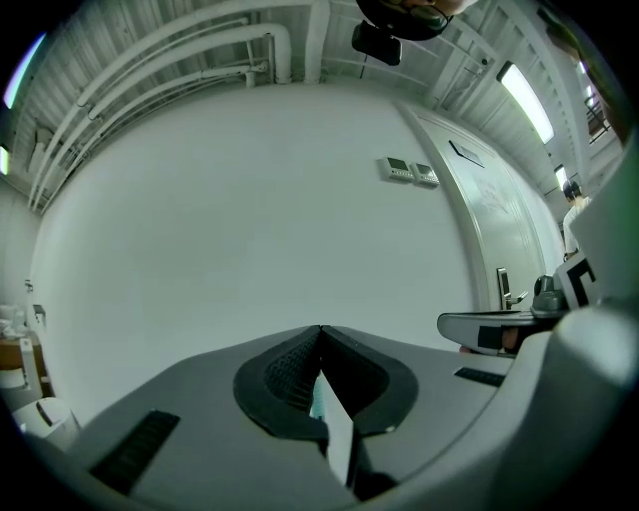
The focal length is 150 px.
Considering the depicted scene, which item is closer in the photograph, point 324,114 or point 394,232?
point 394,232

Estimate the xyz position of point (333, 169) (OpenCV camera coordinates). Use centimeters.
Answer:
(3.8, -23.8, 38.1)

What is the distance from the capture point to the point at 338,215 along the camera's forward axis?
340 mm

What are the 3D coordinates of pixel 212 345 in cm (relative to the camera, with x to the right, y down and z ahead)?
(-21.3, 18.0, 23.9)

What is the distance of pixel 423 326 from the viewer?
0.28 metres

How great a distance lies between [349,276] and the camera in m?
0.30

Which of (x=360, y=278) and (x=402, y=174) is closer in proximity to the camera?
(x=360, y=278)

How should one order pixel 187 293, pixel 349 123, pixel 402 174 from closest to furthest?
pixel 187 293 < pixel 402 174 < pixel 349 123

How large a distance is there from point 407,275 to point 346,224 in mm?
183

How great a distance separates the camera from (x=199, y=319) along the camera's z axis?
9.83 inches

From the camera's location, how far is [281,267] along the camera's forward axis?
0.966 ft

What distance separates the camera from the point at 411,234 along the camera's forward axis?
0.34 metres

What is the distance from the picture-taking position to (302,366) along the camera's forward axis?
3.16 inches

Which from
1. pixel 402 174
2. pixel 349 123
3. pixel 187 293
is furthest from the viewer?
pixel 349 123

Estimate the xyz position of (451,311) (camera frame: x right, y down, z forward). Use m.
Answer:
(0.332, 0.143, 0.295)

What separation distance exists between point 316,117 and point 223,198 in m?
0.47

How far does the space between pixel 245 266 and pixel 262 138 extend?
42.0cm

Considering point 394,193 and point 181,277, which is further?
point 394,193

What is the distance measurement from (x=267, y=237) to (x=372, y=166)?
1.204 ft

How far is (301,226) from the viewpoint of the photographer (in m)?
0.32

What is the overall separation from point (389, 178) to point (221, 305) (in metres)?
0.54

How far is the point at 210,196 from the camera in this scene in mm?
327

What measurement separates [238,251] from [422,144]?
79.7 cm
